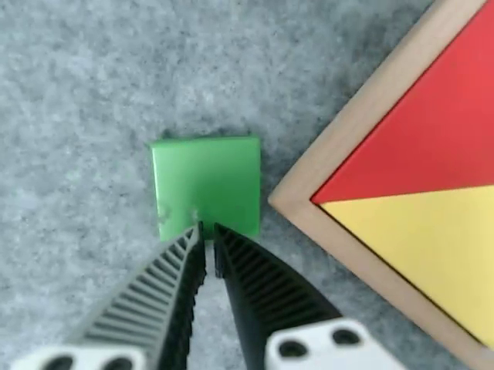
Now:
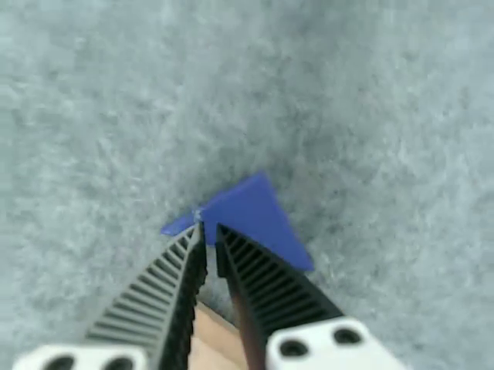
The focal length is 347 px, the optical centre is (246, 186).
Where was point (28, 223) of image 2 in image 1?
out of view
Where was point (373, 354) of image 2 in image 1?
on the gripper
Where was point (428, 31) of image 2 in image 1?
out of view
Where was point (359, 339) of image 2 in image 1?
on the gripper
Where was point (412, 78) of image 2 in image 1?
out of view
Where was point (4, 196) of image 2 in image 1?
out of view
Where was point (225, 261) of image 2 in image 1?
on the gripper
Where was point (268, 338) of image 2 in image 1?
on the gripper
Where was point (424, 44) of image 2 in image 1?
out of view
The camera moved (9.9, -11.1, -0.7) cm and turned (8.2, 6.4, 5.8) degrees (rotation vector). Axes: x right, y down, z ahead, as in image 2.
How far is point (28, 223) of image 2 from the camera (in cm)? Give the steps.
Same point in image 1: out of view, so can't triangulate
Depth by eye ≈ 13.5 cm
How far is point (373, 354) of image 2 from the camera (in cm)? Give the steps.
Same point in image 1: it moves with the camera, so can't triangulate
Depth by eye ≈ 7.0 cm
